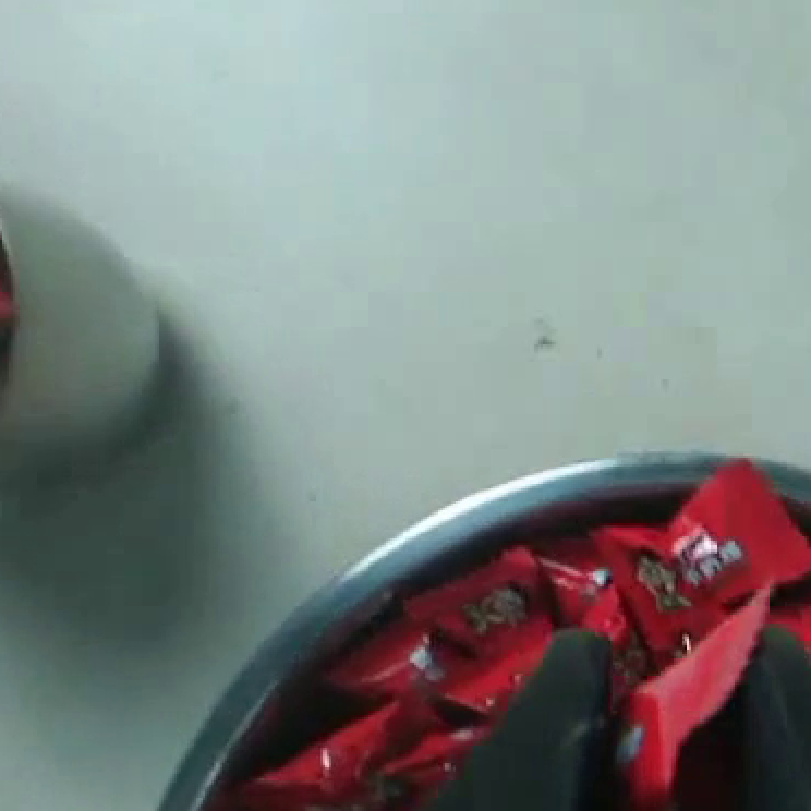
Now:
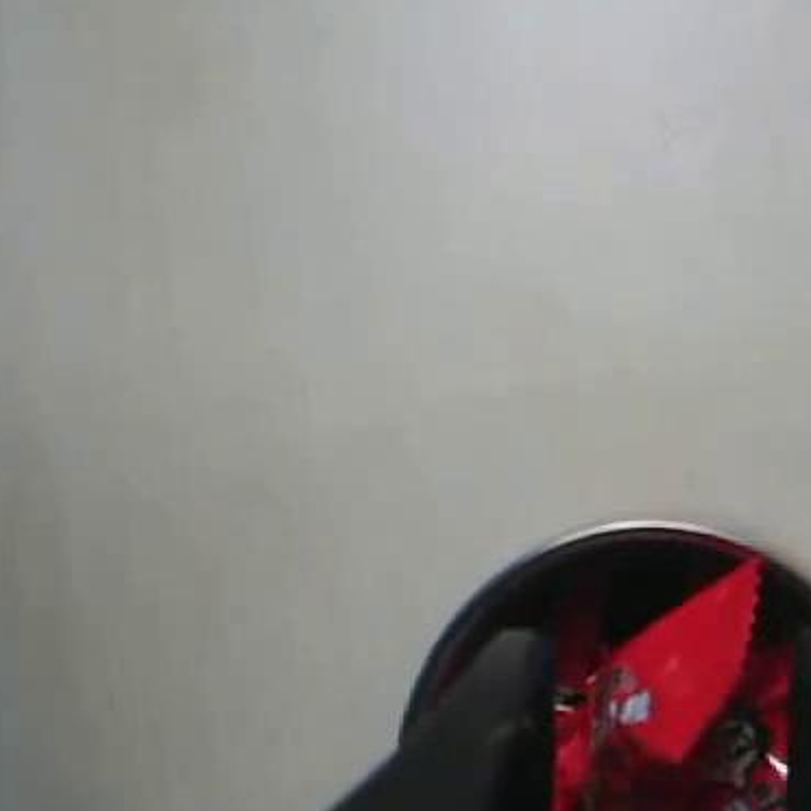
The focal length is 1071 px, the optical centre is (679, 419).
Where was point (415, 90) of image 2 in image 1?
out of view
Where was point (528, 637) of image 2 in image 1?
on the gripper
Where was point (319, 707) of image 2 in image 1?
out of view
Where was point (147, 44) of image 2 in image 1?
out of view
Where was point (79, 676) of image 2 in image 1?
out of view
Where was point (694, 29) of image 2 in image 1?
out of view
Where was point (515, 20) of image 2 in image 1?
out of view
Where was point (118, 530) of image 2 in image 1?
out of view
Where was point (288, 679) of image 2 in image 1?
out of view
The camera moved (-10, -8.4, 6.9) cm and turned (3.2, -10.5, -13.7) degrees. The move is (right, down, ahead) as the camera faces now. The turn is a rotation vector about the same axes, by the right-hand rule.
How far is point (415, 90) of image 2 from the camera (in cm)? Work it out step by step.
In image 1: out of view, so can't triangulate
Estimated depth ~ 24.2 cm
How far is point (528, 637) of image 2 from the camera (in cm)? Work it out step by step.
In image 1: it moves with the camera, so can't triangulate
Estimated depth ~ 11.0 cm
